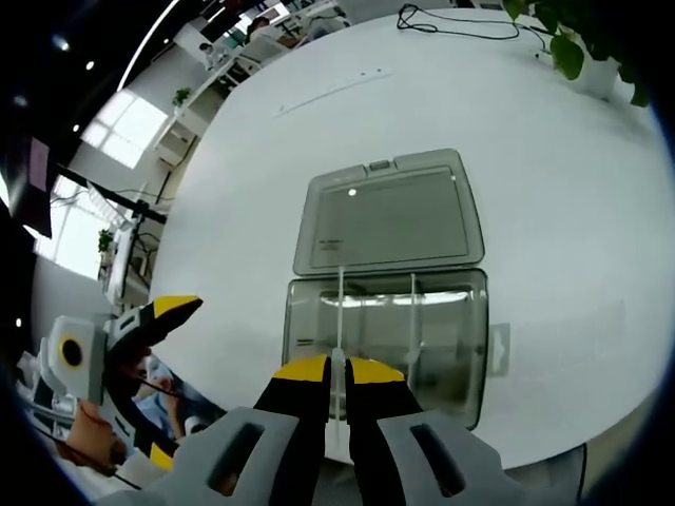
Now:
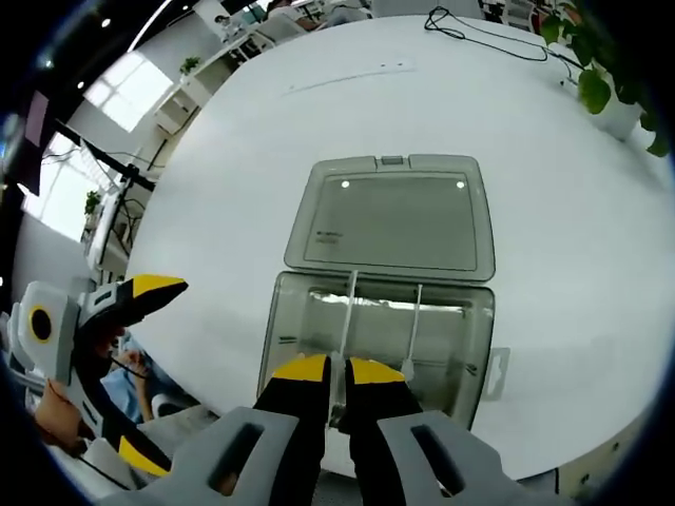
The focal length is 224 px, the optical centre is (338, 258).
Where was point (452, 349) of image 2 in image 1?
[459, 333]
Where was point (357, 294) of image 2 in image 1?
[363, 293]
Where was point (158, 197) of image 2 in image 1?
[171, 228]
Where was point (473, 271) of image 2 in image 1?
[465, 255]
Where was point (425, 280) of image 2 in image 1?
[421, 270]
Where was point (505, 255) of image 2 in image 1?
[499, 236]
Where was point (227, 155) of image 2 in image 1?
[231, 181]
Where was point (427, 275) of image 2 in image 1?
[423, 265]
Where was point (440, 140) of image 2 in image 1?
[424, 138]
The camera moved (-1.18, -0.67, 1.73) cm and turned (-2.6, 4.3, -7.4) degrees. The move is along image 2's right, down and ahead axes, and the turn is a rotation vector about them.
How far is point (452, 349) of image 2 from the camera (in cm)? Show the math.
Match in image 1: (459, 333)
Lens distortion: too large to triangulate
Estimated depth ≈ 15.1 cm
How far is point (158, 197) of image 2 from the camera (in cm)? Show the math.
Match in image 1: (171, 228)
Lens distortion: too large to triangulate
Estimated depth ≈ 46.0 cm
